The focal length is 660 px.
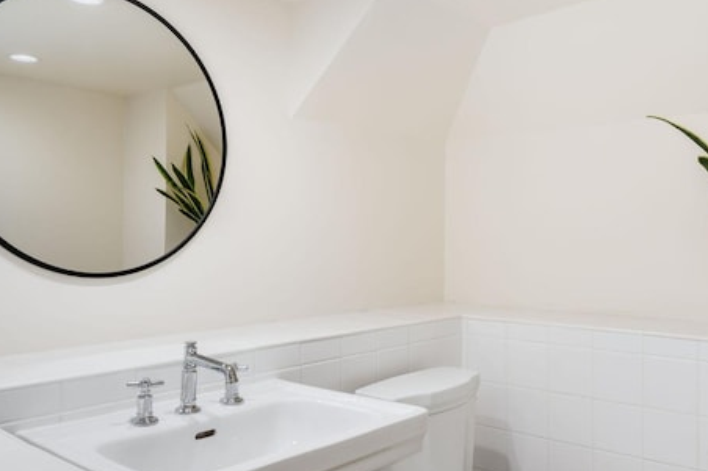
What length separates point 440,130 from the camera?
2895mm

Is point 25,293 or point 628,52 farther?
point 628,52

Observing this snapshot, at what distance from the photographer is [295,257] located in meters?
2.40

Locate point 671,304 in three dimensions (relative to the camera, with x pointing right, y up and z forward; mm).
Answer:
(1138, -248, 2284)

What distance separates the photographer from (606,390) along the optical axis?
6.85ft

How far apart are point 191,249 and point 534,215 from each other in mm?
1374

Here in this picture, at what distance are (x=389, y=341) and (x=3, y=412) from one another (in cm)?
115

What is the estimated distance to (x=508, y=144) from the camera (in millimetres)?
2748

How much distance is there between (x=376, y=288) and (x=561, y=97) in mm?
1051

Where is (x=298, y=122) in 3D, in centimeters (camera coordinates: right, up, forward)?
(-20, 41, 241)

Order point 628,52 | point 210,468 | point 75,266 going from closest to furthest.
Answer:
point 210,468 → point 75,266 → point 628,52

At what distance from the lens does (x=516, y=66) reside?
252 centimetres

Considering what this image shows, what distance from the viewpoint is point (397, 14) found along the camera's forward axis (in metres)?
2.23

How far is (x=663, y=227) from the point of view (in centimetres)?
230

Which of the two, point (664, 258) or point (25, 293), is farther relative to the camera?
point (664, 258)

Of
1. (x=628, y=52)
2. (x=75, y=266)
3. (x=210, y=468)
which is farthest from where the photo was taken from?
(x=628, y=52)

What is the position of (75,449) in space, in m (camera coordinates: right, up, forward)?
(-0.53, -0.41, 1.32)

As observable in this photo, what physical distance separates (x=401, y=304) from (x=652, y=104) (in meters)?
1.26

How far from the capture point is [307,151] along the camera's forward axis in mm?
2435

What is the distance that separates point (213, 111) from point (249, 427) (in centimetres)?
103

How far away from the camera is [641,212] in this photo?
235cm

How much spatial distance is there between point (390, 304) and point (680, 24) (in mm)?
1500
